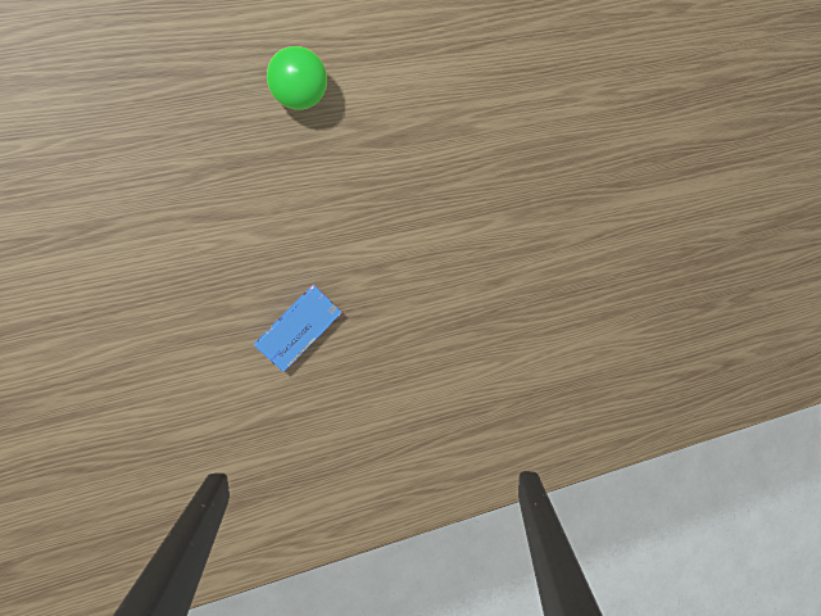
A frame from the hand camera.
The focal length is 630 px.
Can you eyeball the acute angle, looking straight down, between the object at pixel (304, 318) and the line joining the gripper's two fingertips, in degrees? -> 44 deg
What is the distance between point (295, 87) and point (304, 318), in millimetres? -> 167 mm
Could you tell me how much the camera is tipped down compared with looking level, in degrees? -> 73 deg
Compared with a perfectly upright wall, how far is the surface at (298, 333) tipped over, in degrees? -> 90 deg
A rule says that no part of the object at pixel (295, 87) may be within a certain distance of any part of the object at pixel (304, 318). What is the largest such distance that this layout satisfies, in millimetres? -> 129 mm
